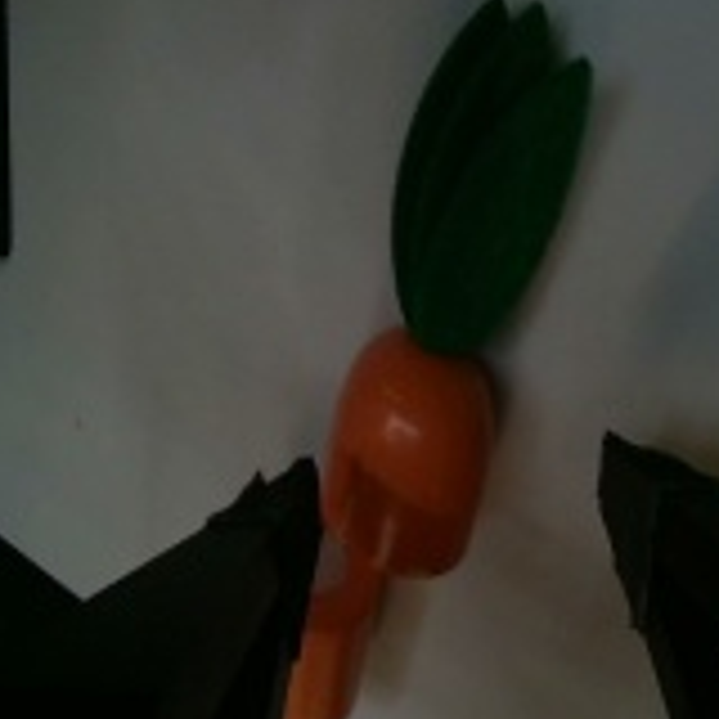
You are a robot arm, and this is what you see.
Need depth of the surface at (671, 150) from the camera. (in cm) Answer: about 12.5 cm
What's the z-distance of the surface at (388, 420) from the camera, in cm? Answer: about 13.7 cm
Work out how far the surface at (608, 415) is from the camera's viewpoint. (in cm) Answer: about 14.8 cm
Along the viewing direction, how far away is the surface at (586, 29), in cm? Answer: about 12.5 cm
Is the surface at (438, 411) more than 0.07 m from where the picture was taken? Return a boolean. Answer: true
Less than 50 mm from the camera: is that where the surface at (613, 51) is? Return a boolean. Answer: false
